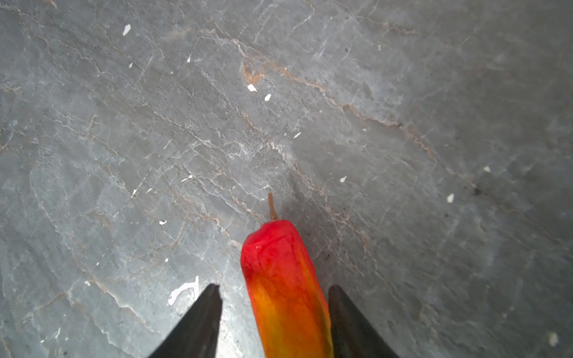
**What's the depth to the spot at pixel <81, 143>?
A. 103 millimeters
B. 165 millimeters**
B. 165 millimeters

**The spot at pixel <54, 169> closer than the spot at pixel <254, 106>?
A. Yes
B. No**
B. No

**Quick check: how far is the spot at pixel <254, 106> from the spot at pixel <81, 143>?
A. 147 millimeters
B. 210 millimeters
C. 299 millimeters**
A. 147 millimeters

**what is distance between the spot at pixel <500, 37> and the spot at pixel <317, 313>
A. 298 millimeters
B. 100 millimeters
C. 173 millimeters
D. 513 millimeters**
C. 173 millimeters

**Out of the spot at pixel <229, 336> and the spot at pixel <101, 245>, which is closer in?
A. the spot at pixel <101, 245>
B. the spot at pixel <229, 336>**
B. the spot at pixel <229, 336>

**whether the spot at pixel <500, 37> is farther from the viewer than the spot at pixel <317, 313>
A. Yes
B. No**
A. Yes

